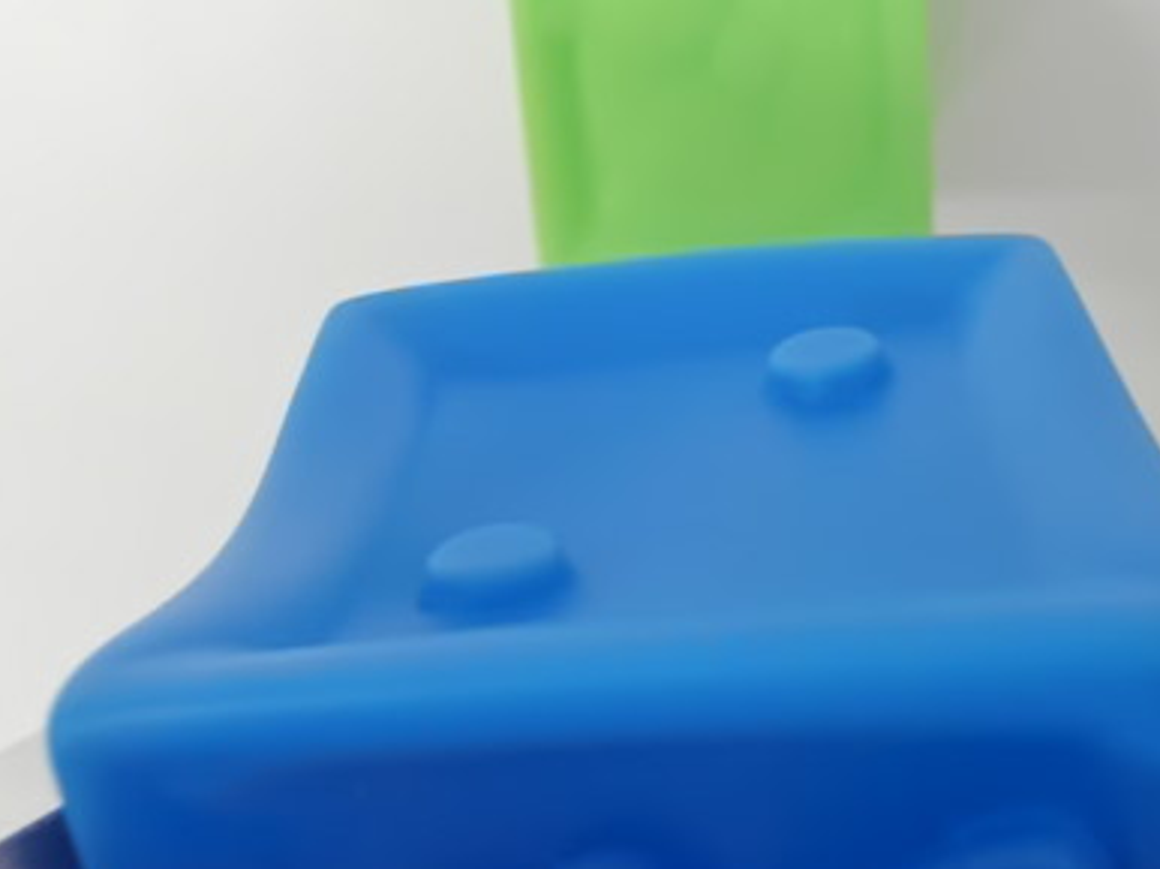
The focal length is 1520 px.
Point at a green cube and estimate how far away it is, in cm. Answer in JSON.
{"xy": [719, 1], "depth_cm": 19.3}
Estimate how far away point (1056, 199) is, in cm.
25.2
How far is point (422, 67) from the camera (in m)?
0.246
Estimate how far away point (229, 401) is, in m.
0.264
